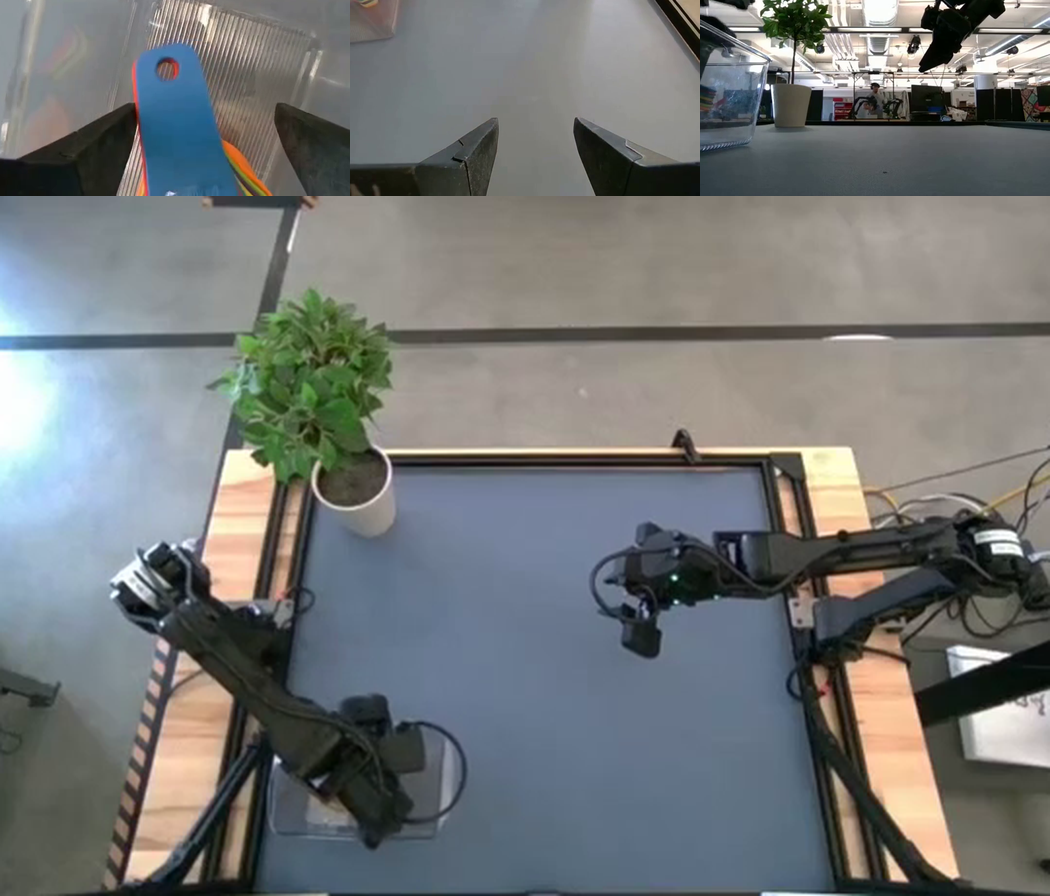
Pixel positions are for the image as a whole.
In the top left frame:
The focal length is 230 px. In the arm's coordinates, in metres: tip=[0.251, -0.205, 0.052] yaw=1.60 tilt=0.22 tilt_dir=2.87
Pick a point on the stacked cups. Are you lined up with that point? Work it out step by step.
Stacked cups: at (178, 119)
Going straight down, the gripper lands at: (207, 112)
Gap right in the picture ≈ -0.014 m
Gap up in the picture ≈ 0.001 m
Picture right, in the arm's axes = (cos(yaw), sin(yaw)) = (cos(1.60), sin(1.60)) = (-0.029, 1.000)
Picture up, in the arm's axes = (-sin(yaw), cos(yaw)) = (-1.000, -0.029)
Move = gap right × picture right + gap up × picture up = -0.014 × (-0.029, 1.000) + 0.001 × (-1.000, -0.029) = (-0.001, -0.014) m
Target = tip + move = (0.251, -0.205) + (-0.001, -0.014) = (0.250, -0.219) m
Length of the move = √((-0.001)² + (-0.014)²) = 0.014 m
Lined up (within 0.02 m)? 0.014 < 0.02, so yes
